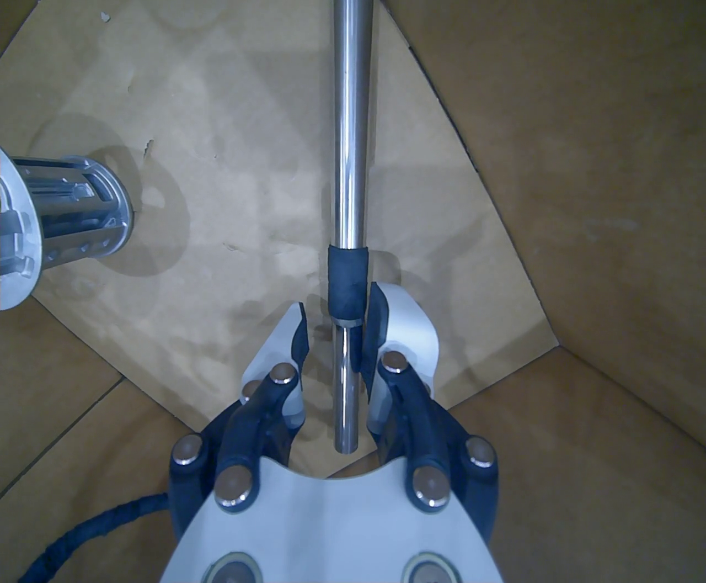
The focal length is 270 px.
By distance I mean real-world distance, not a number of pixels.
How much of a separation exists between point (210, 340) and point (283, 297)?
0.05 m

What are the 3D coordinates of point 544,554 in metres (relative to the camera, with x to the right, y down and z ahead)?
(0.074, 0.098, 0.090)

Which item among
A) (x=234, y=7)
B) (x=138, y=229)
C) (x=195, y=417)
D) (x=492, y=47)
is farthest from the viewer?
(x=195, y=417)

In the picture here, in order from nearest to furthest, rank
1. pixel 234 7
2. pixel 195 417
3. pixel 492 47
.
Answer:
1. pixel 492 47
2. pixel 234 7
3. pixel 195 417

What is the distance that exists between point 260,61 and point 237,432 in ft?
0.43

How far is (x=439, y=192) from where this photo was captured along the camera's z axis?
0.12 meters

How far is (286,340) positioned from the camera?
100 mm

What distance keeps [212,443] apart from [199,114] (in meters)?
0.12

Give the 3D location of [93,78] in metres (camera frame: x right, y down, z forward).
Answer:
(-0.104, -0.088, 0.096)

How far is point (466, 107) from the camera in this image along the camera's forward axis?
0.10 meters

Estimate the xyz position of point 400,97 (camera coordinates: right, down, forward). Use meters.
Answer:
(0.022, -0.081, 0.107)

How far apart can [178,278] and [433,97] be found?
14.3 cm

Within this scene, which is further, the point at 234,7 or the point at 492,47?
the point at 234,7

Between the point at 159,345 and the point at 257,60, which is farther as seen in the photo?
the point at 159,345

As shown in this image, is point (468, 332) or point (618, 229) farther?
point (468, 332)

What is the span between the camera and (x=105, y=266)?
124 millimetres

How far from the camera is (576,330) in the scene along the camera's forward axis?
0.413 ft

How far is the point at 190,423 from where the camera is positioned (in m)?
0.16

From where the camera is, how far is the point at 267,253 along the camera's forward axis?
0.415ft

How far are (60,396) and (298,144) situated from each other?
17.8 cm

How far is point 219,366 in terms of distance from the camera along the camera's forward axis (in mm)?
147

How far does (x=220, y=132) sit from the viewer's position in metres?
0.11

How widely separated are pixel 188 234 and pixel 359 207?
80 mm
